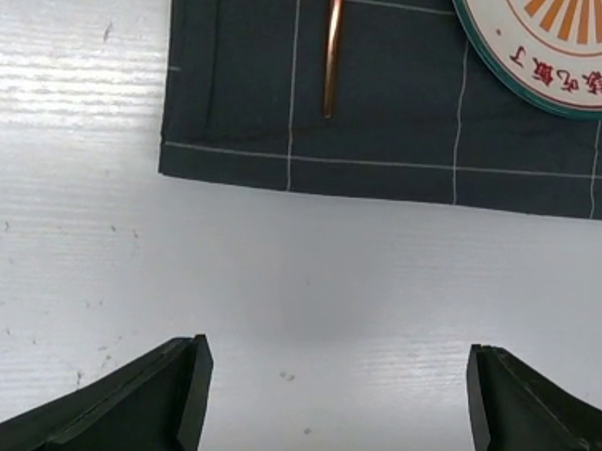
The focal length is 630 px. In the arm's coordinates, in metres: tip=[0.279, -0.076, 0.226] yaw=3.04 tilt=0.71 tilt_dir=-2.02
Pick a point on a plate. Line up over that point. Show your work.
Plate: pixel (591, 0)
Where the gripper would land: (243, 232)
Error right in the image ≈ 0.206 m
Error up in the image ≈ 0.133 m
Image right, in the arm's axes = (cos(yaw), sin(yaw)) = (cos(3.04), sin(3.04)) = (-0.995, 0.101)
Image up, in the arm's axes = (-sin(yaw), cos(yaw)) = (-0.101, -0.995)
Move = error right × image right + error up × image up = 0.206 × (-0.995, 0.101) + 0.133 × (-0.101, -0.995) = (-0.218, -0.112) m
Target = tip + move = (0.279, -0.076) + (-0.218, -0.112) = (0.061, -0.188) m
Distance to move = √((-0.218)² + (-0.112)²) = 0.245 m
Lined up before moving (within 0.02 m)? 0.245 ≥ 0.02, so no
